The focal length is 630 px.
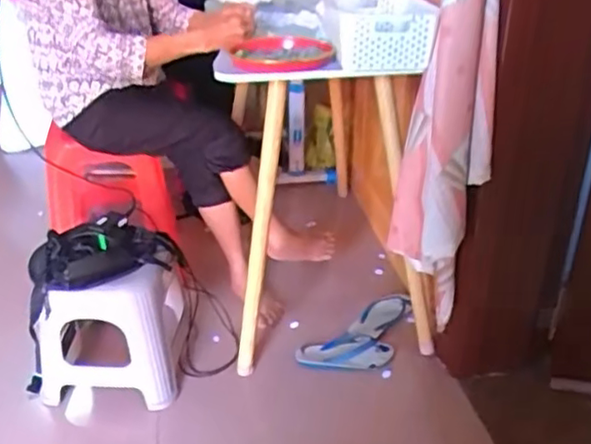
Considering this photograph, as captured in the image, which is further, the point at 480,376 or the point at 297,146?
the point at 297,146

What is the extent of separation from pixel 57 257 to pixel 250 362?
528 mm

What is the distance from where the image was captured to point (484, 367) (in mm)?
1628

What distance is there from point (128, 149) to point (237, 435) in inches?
30.04

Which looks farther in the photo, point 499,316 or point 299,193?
point 299,193

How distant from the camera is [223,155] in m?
1.610

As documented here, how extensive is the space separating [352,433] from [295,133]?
4.182 ft

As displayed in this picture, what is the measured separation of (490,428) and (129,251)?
91.9 cm

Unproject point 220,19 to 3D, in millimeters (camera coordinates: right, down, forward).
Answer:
(-175, -472, 1477)

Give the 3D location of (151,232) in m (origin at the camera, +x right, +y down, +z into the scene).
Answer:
(-0.336, 0.024, 1.477)

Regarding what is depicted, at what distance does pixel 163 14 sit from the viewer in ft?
5.697

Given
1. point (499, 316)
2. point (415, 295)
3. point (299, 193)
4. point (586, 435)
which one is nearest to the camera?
point (586, 435)

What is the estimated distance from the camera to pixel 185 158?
1.631m

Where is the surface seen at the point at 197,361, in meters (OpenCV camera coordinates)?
(-0.252, 0.361, 1.635)

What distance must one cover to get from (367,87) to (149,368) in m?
1.170

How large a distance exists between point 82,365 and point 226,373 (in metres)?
0.346

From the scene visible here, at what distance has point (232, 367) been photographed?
5.169 feet

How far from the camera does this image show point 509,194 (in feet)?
4.171

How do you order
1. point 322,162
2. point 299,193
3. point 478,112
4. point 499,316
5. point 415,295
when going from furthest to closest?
point 322,162 → point 299,193 → point 415,295 → point 499,316 → point 478,112

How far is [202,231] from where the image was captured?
2.126 m

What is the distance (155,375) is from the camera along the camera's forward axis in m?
1.406

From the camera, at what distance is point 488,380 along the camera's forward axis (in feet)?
4.979

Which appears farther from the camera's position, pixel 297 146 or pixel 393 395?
pixel 297 146
